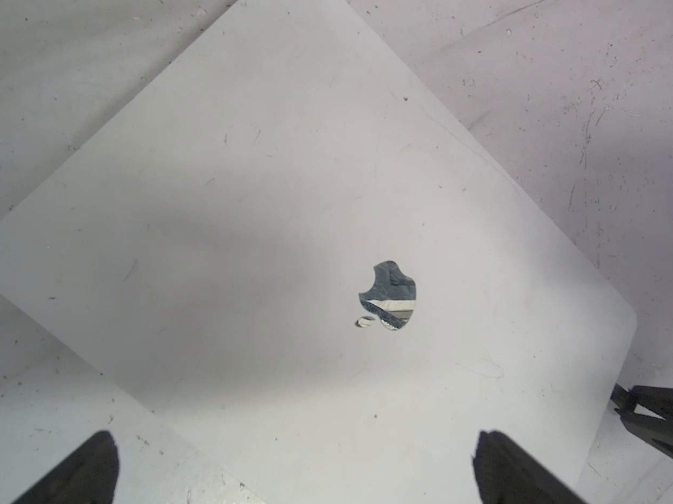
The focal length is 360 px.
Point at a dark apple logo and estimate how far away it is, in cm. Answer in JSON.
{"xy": [388, 300], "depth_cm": 18.6}
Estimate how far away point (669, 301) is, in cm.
26.6
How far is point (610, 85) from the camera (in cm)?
27.9
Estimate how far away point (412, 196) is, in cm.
19.8
